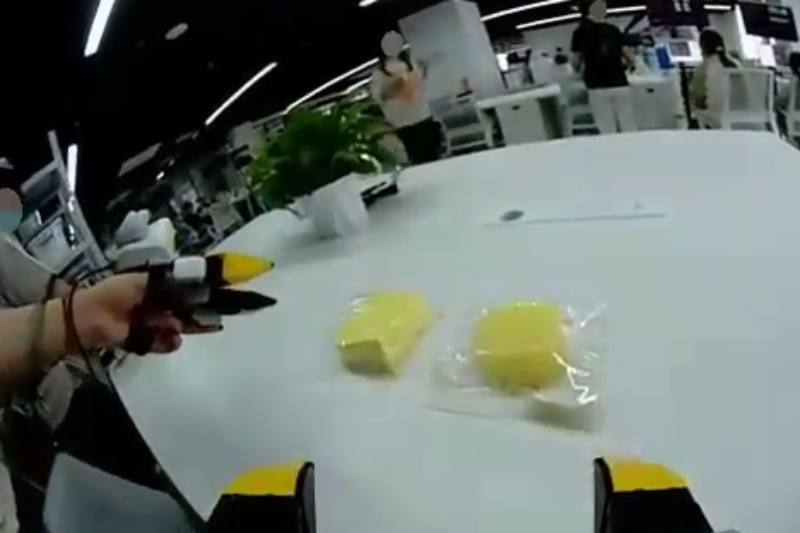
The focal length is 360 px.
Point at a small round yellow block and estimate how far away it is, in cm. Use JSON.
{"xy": [522, 345], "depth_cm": 28.8}
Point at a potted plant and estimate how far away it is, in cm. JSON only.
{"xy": [305, 168], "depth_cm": 70.5}
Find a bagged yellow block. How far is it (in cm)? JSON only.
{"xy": [376, 337], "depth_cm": 35.8}
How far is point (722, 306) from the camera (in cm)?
28.3
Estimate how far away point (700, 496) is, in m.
0.167
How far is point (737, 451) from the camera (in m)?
0.176
